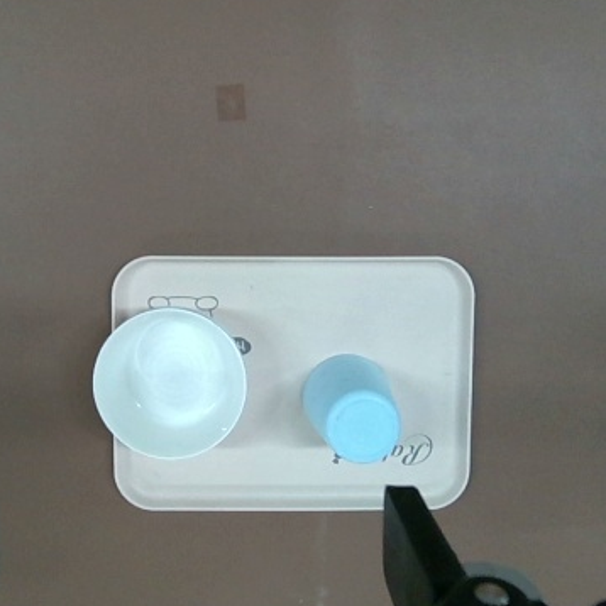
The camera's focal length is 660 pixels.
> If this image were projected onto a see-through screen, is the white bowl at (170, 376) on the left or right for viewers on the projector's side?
left
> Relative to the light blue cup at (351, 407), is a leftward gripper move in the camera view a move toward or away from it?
away from
